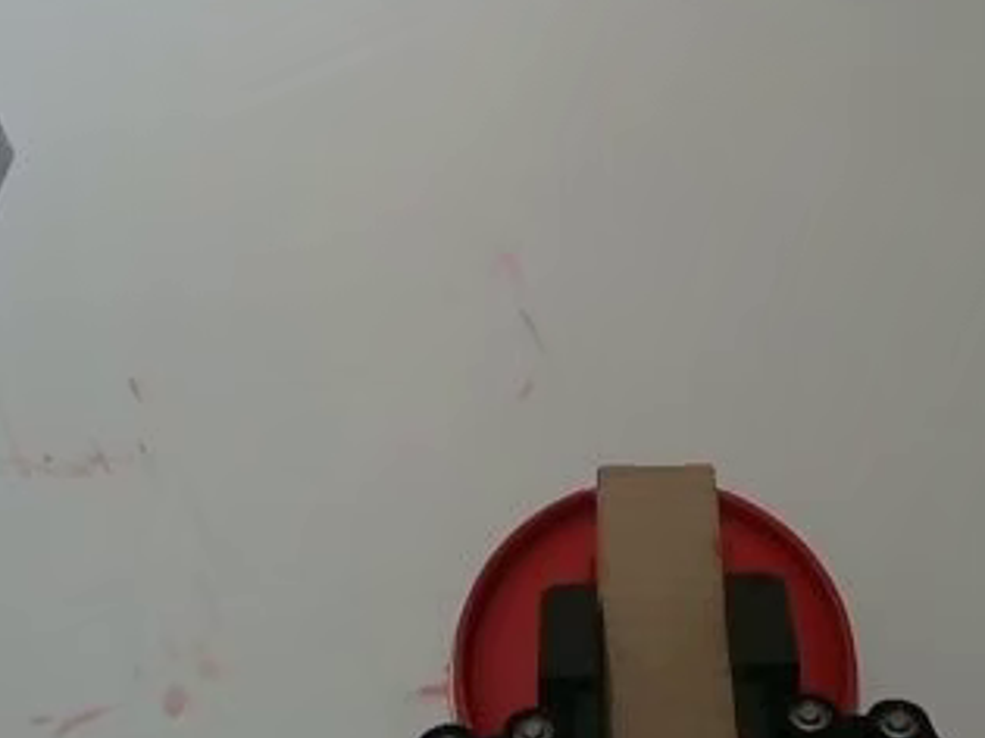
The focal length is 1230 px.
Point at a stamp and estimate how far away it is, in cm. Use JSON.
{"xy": [661, 633], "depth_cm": 16.3}
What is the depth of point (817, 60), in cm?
30.4
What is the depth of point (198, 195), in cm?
26.7
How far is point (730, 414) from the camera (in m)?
0.248
